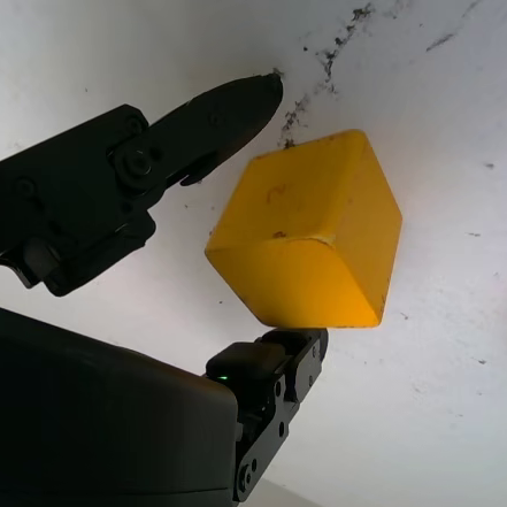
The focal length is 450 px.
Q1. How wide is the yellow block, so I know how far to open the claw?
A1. 3 inches

